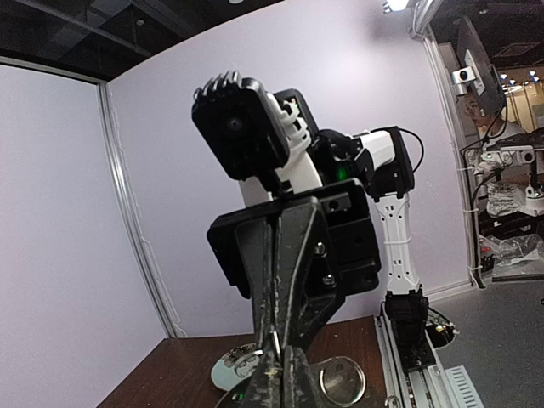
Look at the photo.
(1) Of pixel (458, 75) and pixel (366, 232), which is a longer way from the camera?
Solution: Pixel (458, 75) is the more distant one.
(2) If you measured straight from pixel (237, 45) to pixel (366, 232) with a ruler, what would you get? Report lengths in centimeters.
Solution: I'd say 76.9 centimeters.
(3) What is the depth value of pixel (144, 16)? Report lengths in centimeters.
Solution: The depth is 228.6 centimeters.
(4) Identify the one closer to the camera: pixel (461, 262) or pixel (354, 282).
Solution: Pixel (354, 282) is the nearer one.
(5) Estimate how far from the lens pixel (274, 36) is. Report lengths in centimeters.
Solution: About 70.0 centimeters from the camera.
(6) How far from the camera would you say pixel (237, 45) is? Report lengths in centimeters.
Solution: It's 72.5 centimeters away.
